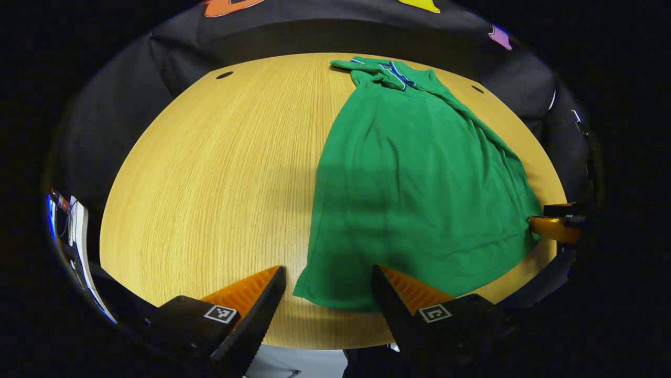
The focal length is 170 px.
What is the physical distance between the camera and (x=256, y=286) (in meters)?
0.09

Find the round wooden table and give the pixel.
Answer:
(220,172)

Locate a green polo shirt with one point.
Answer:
(419, 178)

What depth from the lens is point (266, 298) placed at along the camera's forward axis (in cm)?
8.5

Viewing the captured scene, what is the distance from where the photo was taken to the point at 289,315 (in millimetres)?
121
